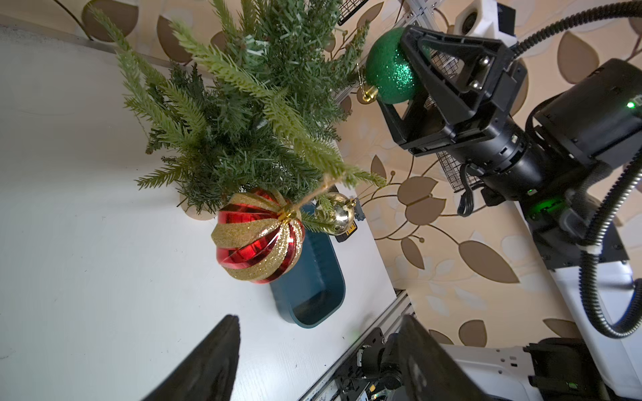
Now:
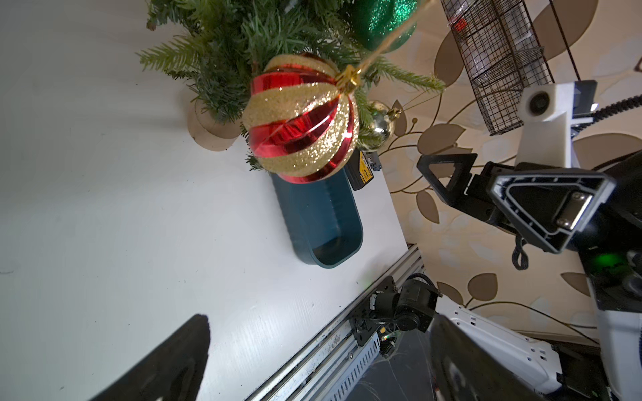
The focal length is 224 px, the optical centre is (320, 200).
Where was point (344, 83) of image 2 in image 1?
[283, 217]
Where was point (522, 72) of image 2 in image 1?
hidden
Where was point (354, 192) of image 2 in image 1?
[337, 246]
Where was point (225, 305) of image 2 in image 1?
hidden
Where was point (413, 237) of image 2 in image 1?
[401, 283]
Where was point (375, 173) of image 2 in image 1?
[359, 223]
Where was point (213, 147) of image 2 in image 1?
[202, 217]
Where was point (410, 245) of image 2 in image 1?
[399, 291]
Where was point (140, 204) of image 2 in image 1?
[131, 279]
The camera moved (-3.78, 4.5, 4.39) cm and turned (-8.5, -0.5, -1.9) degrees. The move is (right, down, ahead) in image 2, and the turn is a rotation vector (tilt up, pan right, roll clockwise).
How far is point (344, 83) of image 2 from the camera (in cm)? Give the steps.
Match in image 1: (283, 217)
Lens distortion: small, but non-square pixels can throw off triangulation
Depth by eye ≈ 11.9 cm
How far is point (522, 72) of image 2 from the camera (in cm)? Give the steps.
Match in image 1: hidden, so can't triangulate
Depth by eye ≈ 51.1 cm
